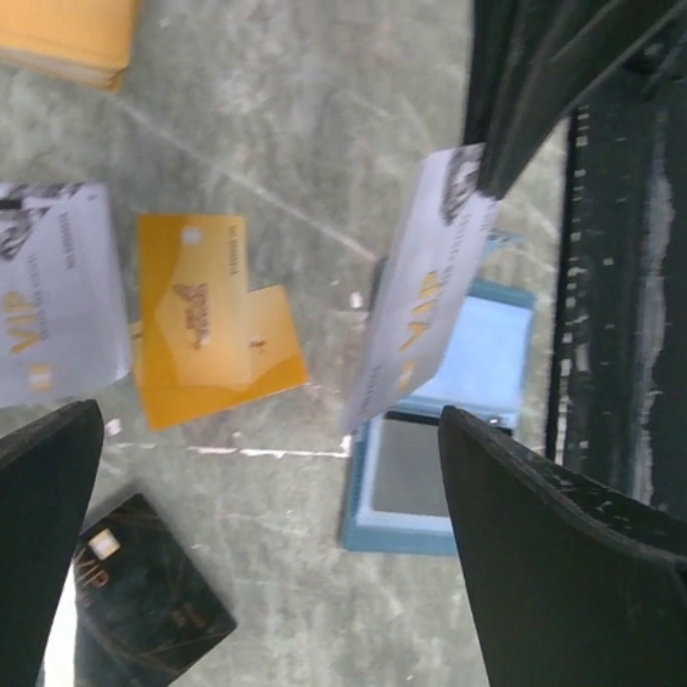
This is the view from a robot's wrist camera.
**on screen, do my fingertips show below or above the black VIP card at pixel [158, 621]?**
above

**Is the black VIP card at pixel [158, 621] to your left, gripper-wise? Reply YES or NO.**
YES

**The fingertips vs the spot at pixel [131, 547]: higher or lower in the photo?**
higher

